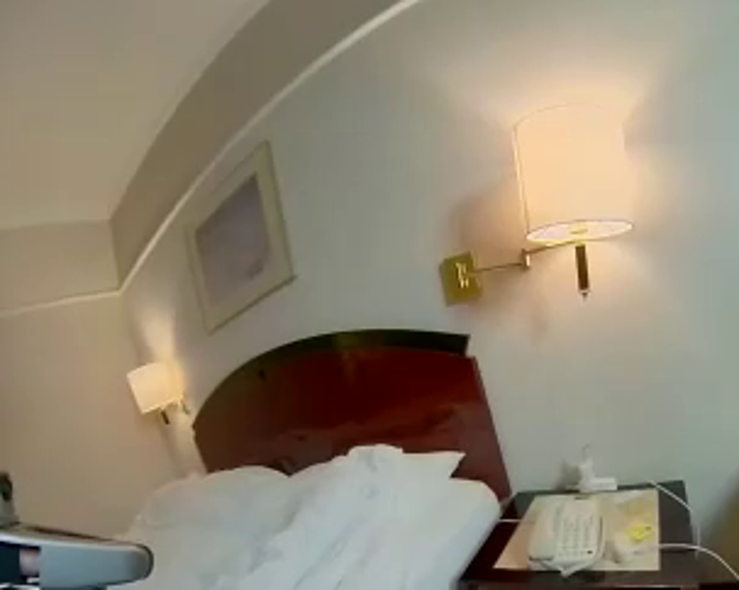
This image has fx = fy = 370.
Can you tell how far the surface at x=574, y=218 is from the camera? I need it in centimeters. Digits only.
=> 69.6
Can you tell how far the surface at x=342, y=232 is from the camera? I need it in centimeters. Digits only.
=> 141.1
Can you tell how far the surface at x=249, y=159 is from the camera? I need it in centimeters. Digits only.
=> 178.0
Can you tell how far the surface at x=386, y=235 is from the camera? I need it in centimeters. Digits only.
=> 128.8
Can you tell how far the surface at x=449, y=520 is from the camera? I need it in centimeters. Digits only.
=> 80.0
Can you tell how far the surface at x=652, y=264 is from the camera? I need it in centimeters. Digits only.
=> 77.4
